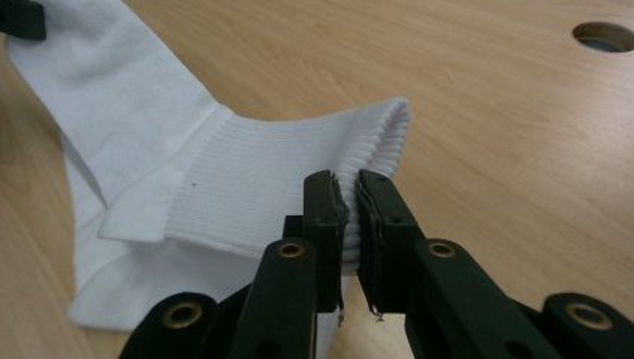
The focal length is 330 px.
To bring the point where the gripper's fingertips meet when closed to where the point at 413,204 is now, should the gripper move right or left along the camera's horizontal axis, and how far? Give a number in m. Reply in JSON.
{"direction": "right", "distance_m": 0.051}

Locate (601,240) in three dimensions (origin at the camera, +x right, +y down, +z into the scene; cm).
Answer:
(15.7, 3.4, 17.7)

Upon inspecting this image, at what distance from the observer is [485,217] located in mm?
191

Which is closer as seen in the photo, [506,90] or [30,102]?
[506,90]

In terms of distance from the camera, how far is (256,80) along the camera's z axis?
0.29m

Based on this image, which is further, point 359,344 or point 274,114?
point 274,114

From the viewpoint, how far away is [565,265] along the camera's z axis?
171 millimetres

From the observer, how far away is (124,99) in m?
0.19

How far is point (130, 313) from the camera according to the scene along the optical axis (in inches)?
6.86

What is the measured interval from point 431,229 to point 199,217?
0.423ft

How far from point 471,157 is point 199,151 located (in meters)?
0.17

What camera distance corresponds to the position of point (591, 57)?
26.7 cm

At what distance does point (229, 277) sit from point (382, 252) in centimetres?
11.8

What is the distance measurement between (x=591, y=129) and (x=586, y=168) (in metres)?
0.04

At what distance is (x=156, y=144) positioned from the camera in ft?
0.58

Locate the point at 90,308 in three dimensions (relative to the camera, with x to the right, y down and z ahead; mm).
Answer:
(-124, 71, 177)

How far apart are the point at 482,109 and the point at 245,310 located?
0.803ft

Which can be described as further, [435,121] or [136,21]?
[435,121]

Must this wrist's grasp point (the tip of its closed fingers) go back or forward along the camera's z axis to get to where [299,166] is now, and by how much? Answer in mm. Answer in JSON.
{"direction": "forward", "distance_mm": 20}

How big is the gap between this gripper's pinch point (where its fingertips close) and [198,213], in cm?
6.4

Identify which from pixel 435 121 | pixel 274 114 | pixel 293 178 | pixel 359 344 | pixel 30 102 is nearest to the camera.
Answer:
pixel 293 178

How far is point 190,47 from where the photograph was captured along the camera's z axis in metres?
0.33

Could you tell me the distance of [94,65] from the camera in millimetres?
198

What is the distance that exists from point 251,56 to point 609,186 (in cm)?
29.4

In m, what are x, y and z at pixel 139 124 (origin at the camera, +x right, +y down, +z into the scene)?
(-0.100, -0.031, 0.183)

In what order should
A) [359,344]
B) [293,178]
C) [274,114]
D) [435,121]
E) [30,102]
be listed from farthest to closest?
1. [30,102]
2. [274,114]
3. [435,121]
4. [359,344]
5. [293,178]

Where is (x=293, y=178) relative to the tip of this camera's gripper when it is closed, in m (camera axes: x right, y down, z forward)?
(-0.018, -0.007, 0.017)
